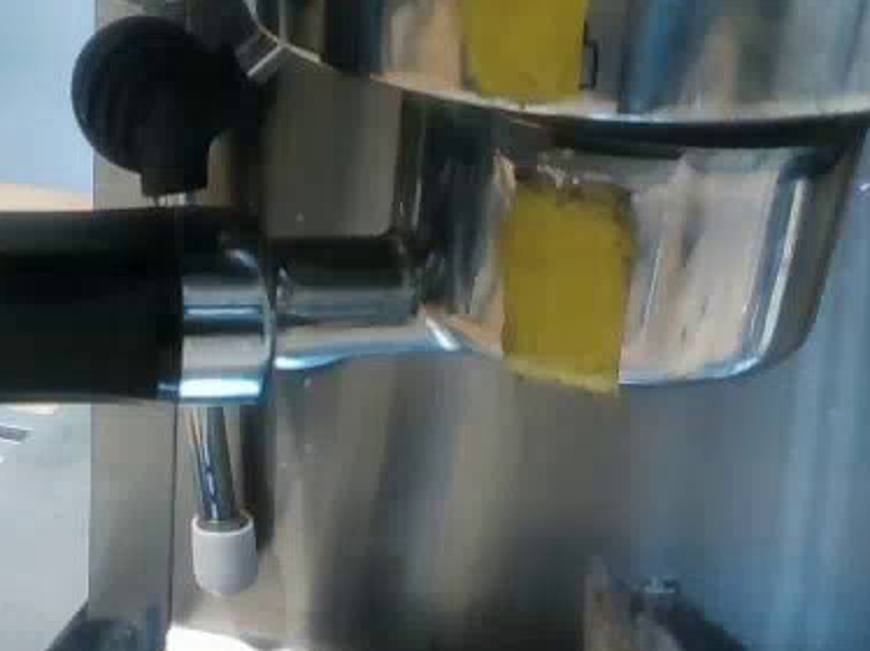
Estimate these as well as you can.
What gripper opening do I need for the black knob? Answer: 2.9 centimetres
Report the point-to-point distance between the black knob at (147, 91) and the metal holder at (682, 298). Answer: 11.2 centimetres
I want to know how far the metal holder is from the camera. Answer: 17.3 centimetres
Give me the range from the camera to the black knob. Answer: 24.5 centimetres
